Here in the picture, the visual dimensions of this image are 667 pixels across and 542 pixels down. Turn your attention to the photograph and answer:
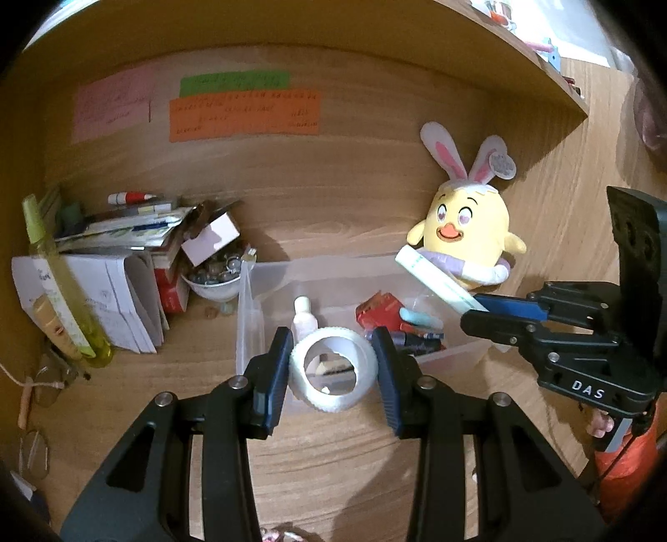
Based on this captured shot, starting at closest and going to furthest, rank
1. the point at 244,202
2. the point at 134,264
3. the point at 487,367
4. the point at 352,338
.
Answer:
the point at 352,338
the point at 134,264
the point at 487,367
the point at 244,202

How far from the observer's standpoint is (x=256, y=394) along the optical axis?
0.074 meters

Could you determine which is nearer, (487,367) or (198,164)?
(487,367)

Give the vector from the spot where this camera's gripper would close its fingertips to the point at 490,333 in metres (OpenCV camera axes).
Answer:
(0.099, 0.005, 0.005)

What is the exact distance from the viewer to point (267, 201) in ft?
1.171

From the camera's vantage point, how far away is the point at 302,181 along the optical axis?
358mm

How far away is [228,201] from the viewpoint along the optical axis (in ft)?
1.108

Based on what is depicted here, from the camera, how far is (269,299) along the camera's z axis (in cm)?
31.7

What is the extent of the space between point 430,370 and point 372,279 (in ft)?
0.504

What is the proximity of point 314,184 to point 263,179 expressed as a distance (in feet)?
0.253

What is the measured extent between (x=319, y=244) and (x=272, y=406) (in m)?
0.364

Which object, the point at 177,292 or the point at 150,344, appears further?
the point at 177,292

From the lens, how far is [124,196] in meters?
0.261

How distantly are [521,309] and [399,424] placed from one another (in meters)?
0.135

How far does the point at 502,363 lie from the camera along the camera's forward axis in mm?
275

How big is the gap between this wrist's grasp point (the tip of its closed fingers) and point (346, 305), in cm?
22.6

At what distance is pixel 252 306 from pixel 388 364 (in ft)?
0.761

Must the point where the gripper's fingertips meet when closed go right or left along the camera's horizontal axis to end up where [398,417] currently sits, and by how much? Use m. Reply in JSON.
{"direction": "right", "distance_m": 0.020}

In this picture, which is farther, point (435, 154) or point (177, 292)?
point (435, 154)

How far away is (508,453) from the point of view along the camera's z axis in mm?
42

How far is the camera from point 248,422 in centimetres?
6.6

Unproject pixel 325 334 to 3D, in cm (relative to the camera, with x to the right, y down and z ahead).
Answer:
(-0.3, 2.8, 10.8)

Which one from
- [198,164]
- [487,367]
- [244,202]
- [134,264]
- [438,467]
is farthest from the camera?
[244,202]

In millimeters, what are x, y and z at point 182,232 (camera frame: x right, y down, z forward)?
(-194, -48, 287)

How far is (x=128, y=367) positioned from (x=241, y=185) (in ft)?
0.945

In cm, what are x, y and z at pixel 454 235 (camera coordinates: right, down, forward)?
(18.1, -5.1, 34.9)

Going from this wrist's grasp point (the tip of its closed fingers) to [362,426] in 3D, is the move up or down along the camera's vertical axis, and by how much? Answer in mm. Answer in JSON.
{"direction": "down", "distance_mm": 116}
